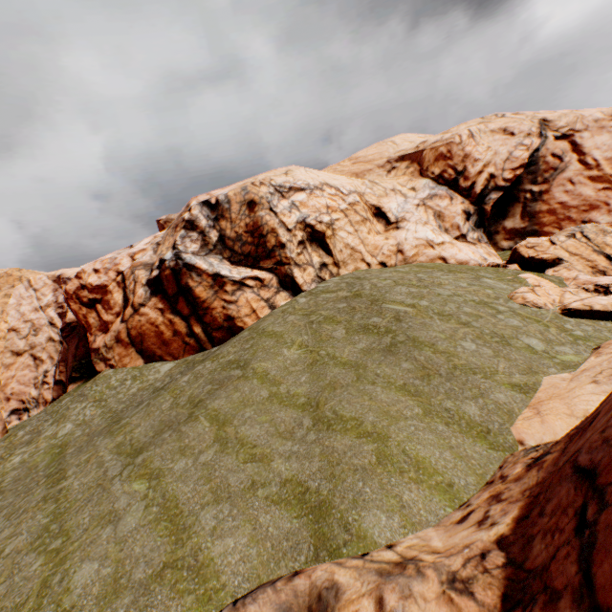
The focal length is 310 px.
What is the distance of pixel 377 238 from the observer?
101ft

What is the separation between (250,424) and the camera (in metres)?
13.1

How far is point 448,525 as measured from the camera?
738 centimetres

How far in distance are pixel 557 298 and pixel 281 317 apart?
17.5m

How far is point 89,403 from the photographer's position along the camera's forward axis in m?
24.8

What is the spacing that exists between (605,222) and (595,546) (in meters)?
41.3

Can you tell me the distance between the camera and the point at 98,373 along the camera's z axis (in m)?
31.5

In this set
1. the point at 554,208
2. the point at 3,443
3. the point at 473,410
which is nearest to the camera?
the point at 473,410

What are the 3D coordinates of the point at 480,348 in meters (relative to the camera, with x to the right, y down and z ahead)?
(8.29, 2.02, 14.54)

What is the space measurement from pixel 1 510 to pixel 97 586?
437 inches

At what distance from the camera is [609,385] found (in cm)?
1034

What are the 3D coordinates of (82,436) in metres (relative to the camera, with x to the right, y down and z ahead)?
(-14.66, 8.57, 20.09)

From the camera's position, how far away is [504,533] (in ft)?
18.0

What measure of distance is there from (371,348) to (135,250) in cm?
2678

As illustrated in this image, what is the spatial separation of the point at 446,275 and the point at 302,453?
61.7ft

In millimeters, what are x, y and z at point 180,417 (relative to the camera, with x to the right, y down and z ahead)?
(-6328, 5606, 15398)

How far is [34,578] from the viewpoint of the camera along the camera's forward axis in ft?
30.8

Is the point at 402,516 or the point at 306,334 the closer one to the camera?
the point at 402,516

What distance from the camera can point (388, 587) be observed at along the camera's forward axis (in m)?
5.61

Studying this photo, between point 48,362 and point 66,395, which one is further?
point 48,362

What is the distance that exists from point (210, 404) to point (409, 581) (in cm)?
1171

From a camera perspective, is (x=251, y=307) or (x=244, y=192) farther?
(x=244, y=192)

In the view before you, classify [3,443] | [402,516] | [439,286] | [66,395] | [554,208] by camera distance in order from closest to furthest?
[402,516], [439,286], [3,443], [66,395], [554,208]
